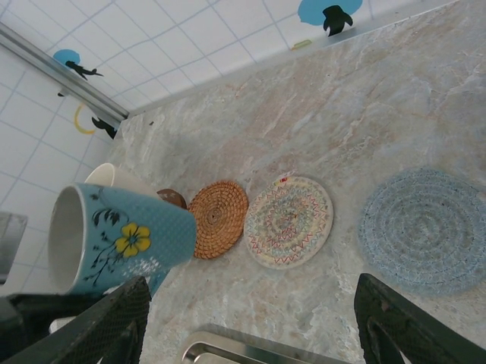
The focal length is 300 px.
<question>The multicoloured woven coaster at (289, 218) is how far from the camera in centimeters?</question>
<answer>32.0</answer>
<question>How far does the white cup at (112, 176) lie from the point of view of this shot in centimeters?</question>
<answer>39.3</answer>
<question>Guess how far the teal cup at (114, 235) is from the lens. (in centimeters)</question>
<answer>20.9</answer>
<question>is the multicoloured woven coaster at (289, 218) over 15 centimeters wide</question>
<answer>no</answer>
